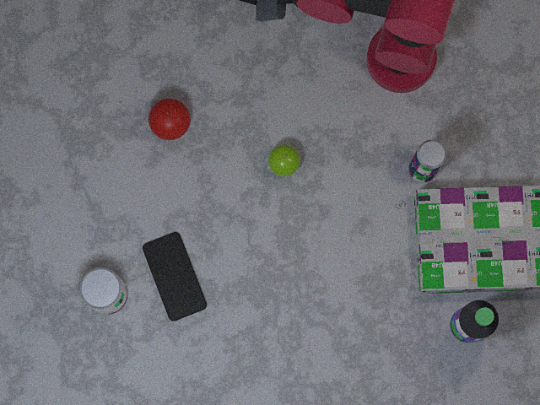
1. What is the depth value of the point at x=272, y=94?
approximately 2.35 metres
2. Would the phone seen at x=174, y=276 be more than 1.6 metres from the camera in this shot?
yes
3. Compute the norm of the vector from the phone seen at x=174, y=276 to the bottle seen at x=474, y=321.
approximately 0.56 metres
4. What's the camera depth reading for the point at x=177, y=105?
approximately 2.27 metres
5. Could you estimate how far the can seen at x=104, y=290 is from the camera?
approximately 2.17 metres
